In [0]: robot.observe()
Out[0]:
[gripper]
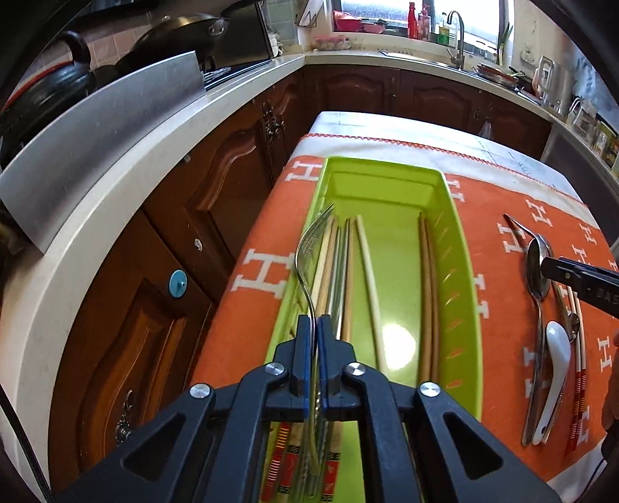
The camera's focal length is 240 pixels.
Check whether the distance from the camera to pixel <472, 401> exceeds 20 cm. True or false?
False.
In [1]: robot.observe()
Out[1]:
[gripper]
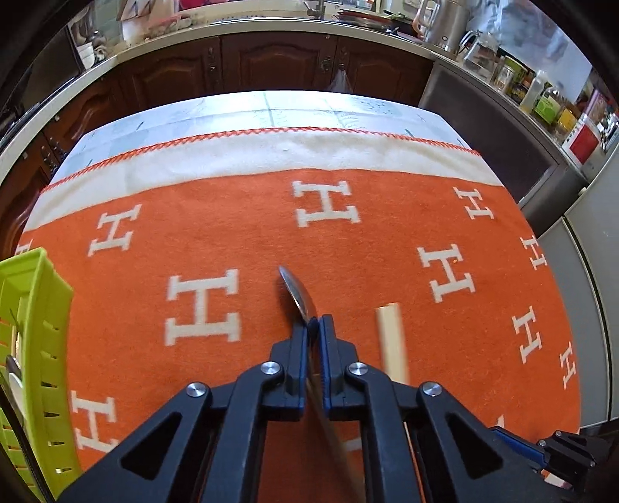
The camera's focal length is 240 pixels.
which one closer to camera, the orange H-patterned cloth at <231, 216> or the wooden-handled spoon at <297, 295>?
The wooden-handled spoon is the nearer one.
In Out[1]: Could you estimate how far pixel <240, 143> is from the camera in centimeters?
Its depth is about 20.4 cm.
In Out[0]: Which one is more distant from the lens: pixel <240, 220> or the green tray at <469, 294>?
Pixel <240, 220> is the farther one.
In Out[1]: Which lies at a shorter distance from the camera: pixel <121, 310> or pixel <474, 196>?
I'd say pixel <121, 310>.
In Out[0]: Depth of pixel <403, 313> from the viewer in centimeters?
About 16.6 cm from the camera.
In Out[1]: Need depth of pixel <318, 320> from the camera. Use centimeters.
Somewhere near 12.4 cm.
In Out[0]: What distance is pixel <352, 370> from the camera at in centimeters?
Roughly 7.8 cm from the viewpoint.
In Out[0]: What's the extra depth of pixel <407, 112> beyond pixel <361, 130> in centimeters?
Depth difference is 36.8 cm.
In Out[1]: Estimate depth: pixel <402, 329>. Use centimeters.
13.5 cm.
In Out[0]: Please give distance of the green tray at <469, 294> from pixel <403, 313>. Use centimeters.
The distance is about 5.5 cm.
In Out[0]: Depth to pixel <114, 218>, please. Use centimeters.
Depth: 15.1 cm.
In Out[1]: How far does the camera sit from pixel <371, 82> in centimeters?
65.7 cm.
